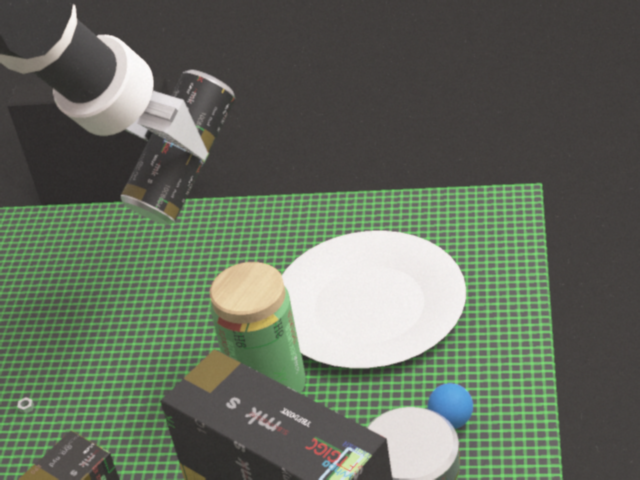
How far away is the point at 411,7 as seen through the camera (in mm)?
3426

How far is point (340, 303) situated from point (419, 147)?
1.72m

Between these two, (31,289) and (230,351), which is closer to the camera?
(230,351)

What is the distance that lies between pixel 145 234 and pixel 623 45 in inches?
80.18

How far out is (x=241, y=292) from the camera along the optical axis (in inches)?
45.05

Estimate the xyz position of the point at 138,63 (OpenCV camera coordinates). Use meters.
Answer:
(-0.147, -0.143, 1.074)

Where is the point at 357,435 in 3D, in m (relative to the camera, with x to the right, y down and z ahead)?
(0.026, 0.133, 0.903)

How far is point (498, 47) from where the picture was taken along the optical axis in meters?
3.24

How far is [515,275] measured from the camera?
1.30 m

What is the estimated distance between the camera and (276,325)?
1.14 m

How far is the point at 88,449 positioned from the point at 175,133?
27.7 centimetres

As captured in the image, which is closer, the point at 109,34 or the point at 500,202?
the point at 500,202

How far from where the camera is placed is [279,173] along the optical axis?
117.30 inches

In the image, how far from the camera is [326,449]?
89.7 cm

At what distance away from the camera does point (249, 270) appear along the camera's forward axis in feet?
3.82

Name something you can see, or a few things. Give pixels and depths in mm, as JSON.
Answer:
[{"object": "plate", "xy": [373, 298], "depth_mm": 1300}, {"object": "can", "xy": [419, 444], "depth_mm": 1118}]

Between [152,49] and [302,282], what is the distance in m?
2.22

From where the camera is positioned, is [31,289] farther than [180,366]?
Yes
